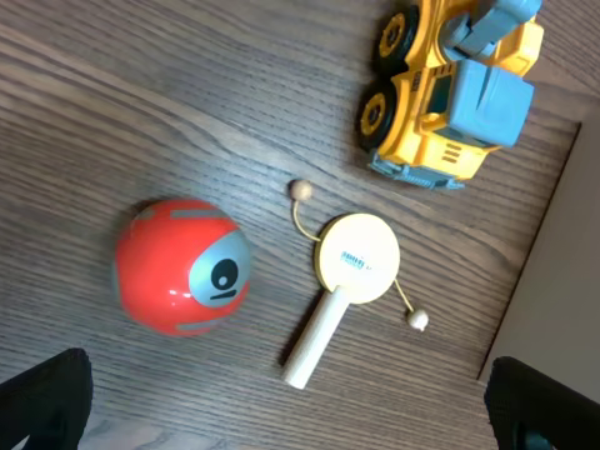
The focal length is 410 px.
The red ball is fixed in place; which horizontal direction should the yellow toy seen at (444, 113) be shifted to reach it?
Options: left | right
left

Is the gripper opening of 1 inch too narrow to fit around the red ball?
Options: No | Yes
Yes

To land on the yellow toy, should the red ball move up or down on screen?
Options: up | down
up

